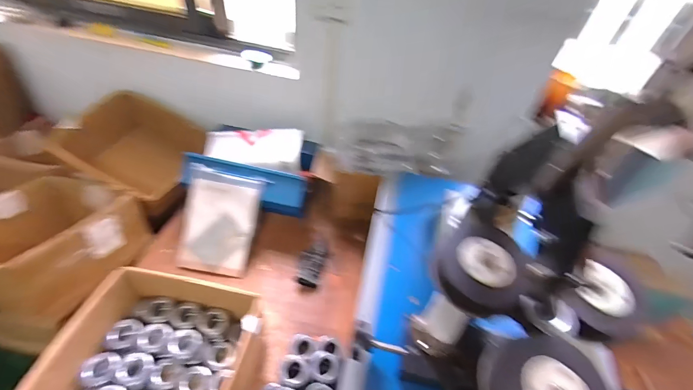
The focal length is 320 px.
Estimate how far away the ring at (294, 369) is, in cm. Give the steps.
Opposite edges: (294, 354), (294, 388)
True size ~ 7.2 cm
Size in the image = 388 - 354 = 34 px
Depth = focal length * true size / size in the image = 320 * 7.2 / 34 = 67.8 cm
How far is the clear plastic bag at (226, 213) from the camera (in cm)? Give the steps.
Opposite edges: (228, 174), (209, 272)
True size ~ 28.0 cm
Size in the image = sqrt((228 - 209)**2 + (272 - 174)**2) = 100 px
Depth = focal length * true size / size in the image = 320 * 28.0 / 100 = 89.6 cm
